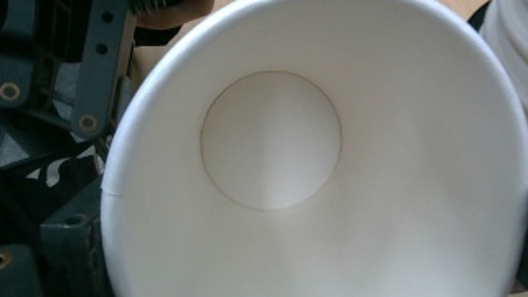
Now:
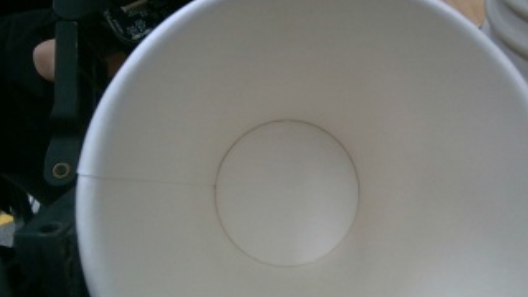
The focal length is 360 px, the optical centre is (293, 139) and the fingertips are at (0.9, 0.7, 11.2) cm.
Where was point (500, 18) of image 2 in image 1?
[512, 12]
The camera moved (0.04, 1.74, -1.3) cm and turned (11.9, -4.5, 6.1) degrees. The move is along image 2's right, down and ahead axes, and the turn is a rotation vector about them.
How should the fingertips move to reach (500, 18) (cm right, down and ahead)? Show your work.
In image 1: (512, 12)
Lens distortion: small
Corrected for the turn = (512, 12) rotated by (-11.9, 4.5, -6.1) degrees = (528, 64)
Disparity in y = 64 - 18 = 46 px
Pixels from centre = 64 - 139 = -75 px
Depth = (focal length · move down - pixels from centre · move ahead) / disparity = (360 · 1.74 - (-75) · (-1.3)) / 46 = (626.4 - 97.5) / 46 = 528.9 / 46 = 11.5 cm
Right of the camera = (x - centre x) · depth / focal length = (500 - 293) · 11.5 / 360 = 6.6 cm
Down from the camera = (y - centre y) · depth / focal length = (18 - 139) · 11.5 / 360 = -3.9 cm
From the fingertips = (right, down, depth) - fingertips = (6.6, -3.9, 11.5) - (0.9, 0.7, 11.2) = (5.7, -4.6, 0.3) cm
Is that point where the fingertips would close? no
